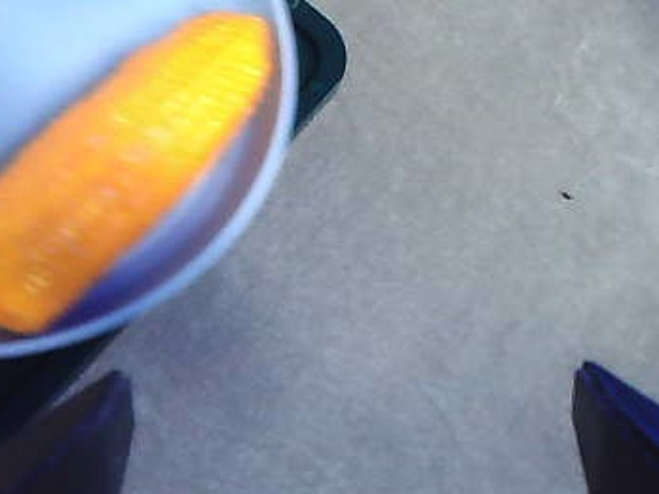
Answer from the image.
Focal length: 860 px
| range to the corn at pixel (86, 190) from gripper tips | 0.180 m. |
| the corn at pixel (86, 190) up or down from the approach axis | Down. |
